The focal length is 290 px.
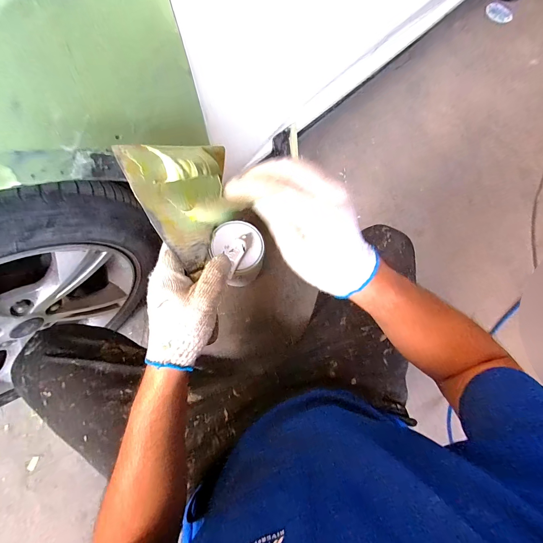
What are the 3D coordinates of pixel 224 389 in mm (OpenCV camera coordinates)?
(-73, 185, 453)

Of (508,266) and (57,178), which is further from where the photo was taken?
(508,266)

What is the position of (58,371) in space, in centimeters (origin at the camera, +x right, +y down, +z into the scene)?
(-29.5, 13.8, 40.0)

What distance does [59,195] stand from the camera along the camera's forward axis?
0.394 metres

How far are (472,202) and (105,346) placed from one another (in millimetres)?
1143

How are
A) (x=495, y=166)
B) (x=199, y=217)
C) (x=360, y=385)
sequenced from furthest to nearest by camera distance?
(x=495, y=166)
(x=360, y=385)
(x=199, y=217)

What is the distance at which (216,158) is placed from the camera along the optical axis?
297mm

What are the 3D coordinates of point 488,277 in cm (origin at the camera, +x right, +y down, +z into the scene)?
(67.9, 1.7, 90.3)

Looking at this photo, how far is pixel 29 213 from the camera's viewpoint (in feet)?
1.225

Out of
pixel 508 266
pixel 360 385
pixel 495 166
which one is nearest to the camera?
pixel 360 385

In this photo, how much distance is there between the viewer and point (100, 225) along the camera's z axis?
0.466m

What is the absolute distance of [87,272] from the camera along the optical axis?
529 millimetres

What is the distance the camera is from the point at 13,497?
66.4 cm

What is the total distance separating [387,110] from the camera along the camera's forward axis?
108.6cm

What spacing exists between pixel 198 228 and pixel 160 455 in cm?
22.1

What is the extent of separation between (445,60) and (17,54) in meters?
1.530

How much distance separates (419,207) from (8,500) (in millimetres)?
1383

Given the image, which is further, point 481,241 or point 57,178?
point 481,241

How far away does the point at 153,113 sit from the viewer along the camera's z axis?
37.3 cm

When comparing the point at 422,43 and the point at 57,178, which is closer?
the point at 57,178

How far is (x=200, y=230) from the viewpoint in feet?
0.982

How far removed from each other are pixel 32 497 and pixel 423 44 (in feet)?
6.483

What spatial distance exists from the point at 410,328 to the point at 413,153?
987 millimetres
